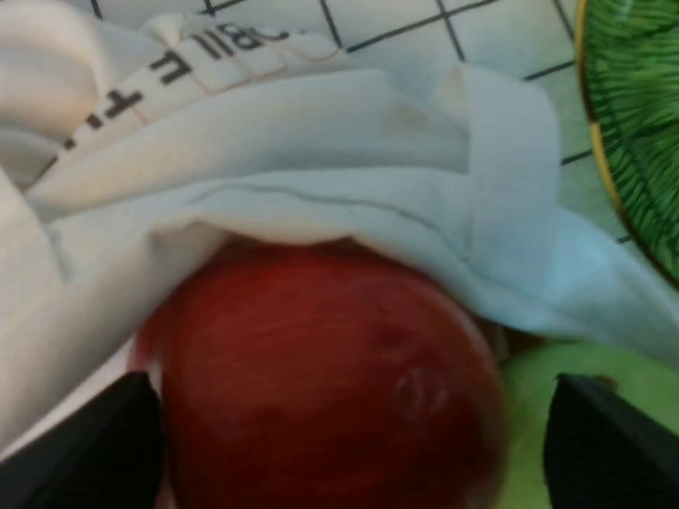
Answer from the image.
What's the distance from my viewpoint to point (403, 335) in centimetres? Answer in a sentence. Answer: Point (403, 335) appears at a camera distance of 11.7 centimetres.
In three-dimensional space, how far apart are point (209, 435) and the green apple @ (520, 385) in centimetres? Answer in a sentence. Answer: Measured point to point, point (209, 435) and the green apple @ (520, 385) are 7.9 centimetres apart.
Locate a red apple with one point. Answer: (322, 354)
